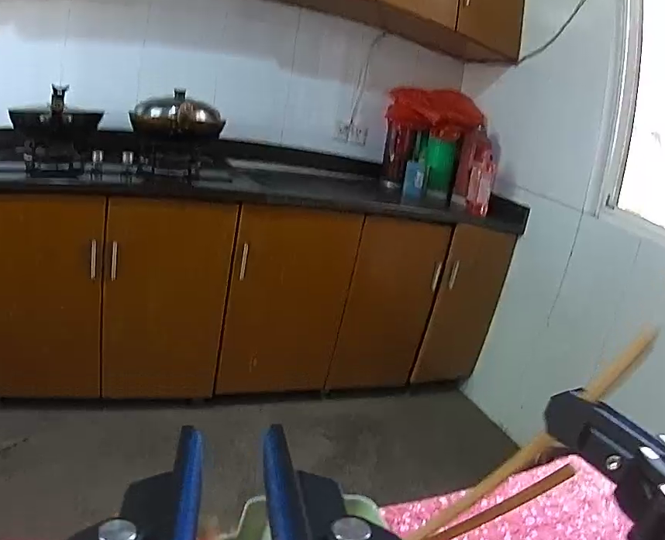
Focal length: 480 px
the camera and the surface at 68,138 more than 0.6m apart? yes
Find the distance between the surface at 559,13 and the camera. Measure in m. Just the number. 1.65
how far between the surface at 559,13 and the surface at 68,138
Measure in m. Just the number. 1.96
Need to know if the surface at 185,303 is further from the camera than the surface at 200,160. no
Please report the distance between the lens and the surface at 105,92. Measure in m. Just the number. 1.57
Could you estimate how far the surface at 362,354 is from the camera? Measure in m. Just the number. 1.77
